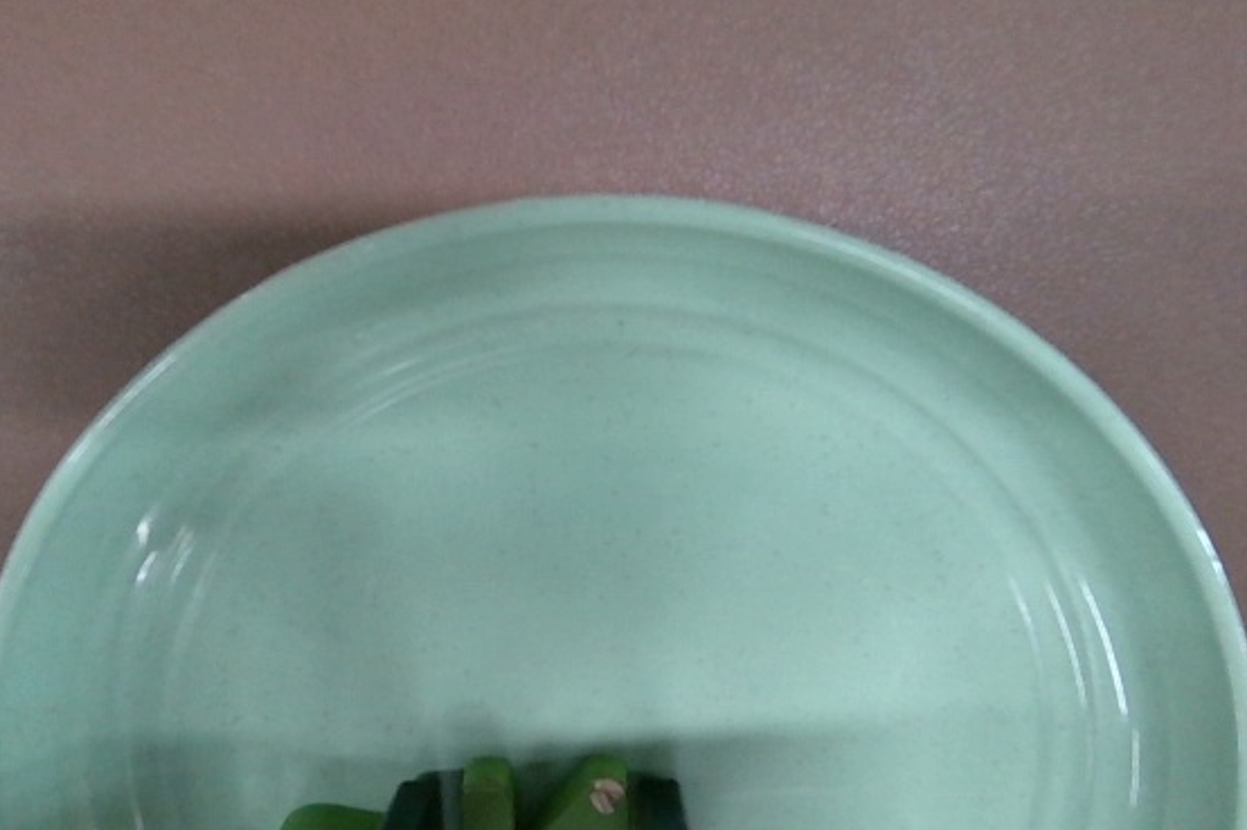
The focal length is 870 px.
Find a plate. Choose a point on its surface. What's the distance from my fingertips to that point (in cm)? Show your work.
Where the fingertips would meet: at (537, 826), depth ≈ 16.4 cm
Plate: at (613, 484), depth ≈ 14.3 cm
Forward = object depth - fingertip depth = 14.3 - 16.4 = -2.1 cm
Right of the fingertips ≈ 1.4 cm
Down from the fingertips ≈ -6.4 cm
Straight-line distance = √(forward² + right² + down²) = √((-2.1)² + 1.4² + (-6.4)²) = 6.9 cm
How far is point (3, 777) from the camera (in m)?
0.134
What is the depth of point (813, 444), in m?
0.139
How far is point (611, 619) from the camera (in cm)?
14.9
